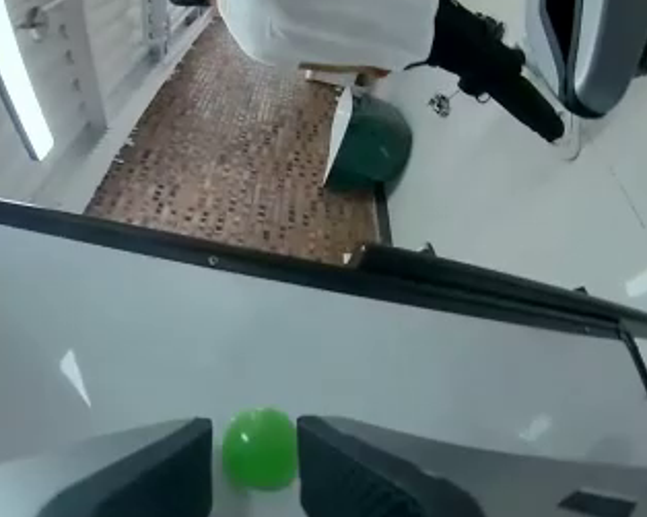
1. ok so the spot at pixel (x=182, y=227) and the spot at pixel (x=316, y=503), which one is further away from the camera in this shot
spot at pixel (x=182, y=227)
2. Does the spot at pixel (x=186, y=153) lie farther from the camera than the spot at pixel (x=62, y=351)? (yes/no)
Yes
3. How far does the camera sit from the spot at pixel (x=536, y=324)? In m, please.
0.26
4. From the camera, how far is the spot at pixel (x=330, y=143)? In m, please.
3.44
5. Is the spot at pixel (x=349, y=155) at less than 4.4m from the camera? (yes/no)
Yes
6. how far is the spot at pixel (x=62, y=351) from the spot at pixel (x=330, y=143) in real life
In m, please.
3.59
